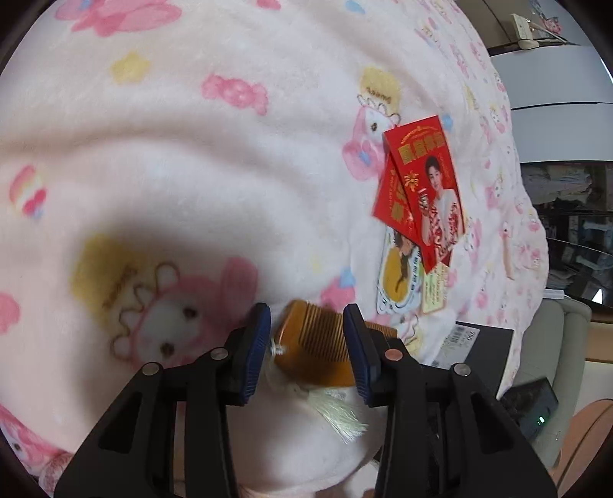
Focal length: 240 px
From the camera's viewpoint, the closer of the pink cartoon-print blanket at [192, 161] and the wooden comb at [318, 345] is the pink cartoon-print blanket.
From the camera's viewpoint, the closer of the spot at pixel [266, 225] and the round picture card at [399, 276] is the spot at pixel [266, 225].
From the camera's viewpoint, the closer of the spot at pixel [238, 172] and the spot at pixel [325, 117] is the spot at pixel [238, 172].
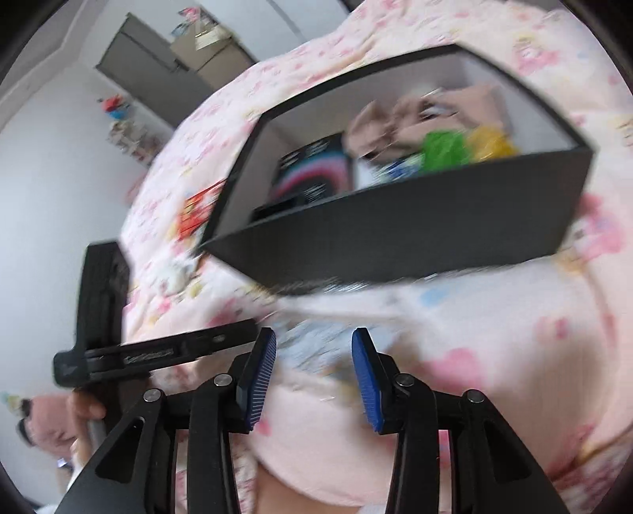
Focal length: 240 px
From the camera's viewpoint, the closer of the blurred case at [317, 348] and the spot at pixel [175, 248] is the blurred case at [317, 348].
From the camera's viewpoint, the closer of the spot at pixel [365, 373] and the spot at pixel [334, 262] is the spot at pixel [365, 373].
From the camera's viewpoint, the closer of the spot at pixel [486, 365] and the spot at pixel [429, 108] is the spot at pixel [486, 365].
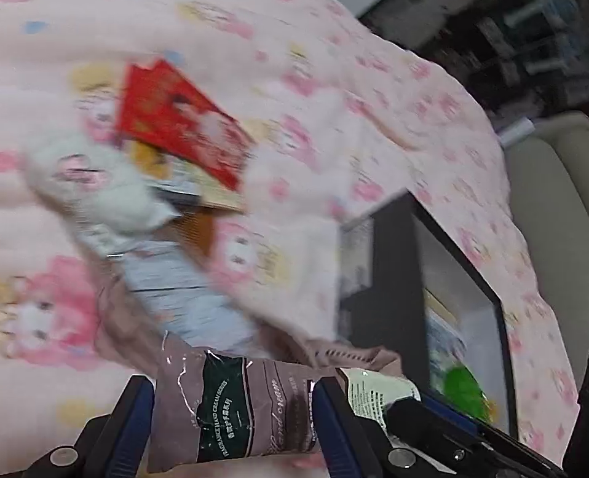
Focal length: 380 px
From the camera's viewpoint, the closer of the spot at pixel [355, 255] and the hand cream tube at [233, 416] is the hand cream tube at [233, 416].
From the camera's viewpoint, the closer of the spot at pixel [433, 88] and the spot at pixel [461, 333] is the spot at pixel [461, 333].
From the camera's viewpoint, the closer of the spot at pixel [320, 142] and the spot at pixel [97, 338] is the spot at pixel [97, 338].
